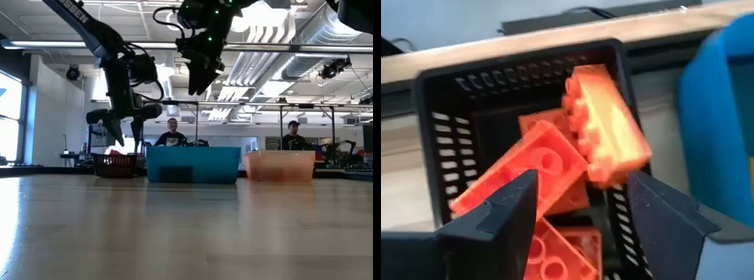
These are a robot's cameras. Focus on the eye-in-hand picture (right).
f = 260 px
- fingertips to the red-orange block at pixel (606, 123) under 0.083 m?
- Yes.
